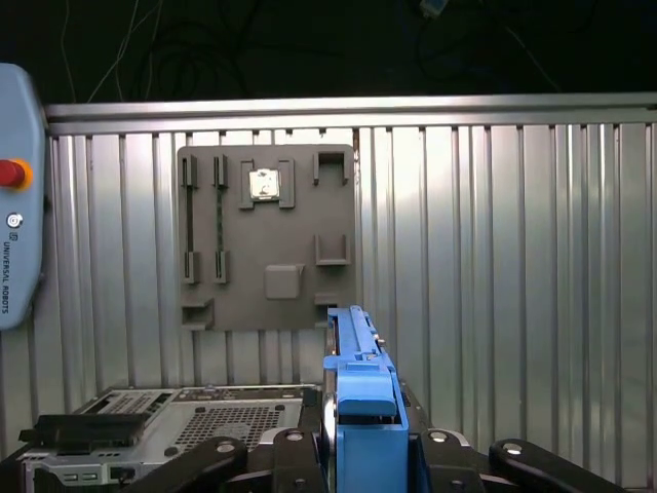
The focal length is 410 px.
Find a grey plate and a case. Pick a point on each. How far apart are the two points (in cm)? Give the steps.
Grey plate: pixel (267, 237), depth ~ 47.5 cm
Case: pixel (155, 415), depth ~ 40.3 cm
Gap across the image ~ 20.7 cm
Depth gap = 47.5 - 40.3 = 7.2 cm
Distance = sqrt(gap across the image**2 + depth gap**2) = sqrt(20.7**2 + 7.2**2) = 21.9 cm
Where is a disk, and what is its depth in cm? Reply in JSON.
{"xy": [360, 402], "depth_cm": 11.4}
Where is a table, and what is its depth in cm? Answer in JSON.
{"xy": [513, 257], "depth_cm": 49.4}
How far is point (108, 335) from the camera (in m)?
0.488
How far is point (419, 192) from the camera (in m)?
0.489
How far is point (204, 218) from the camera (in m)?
0.472
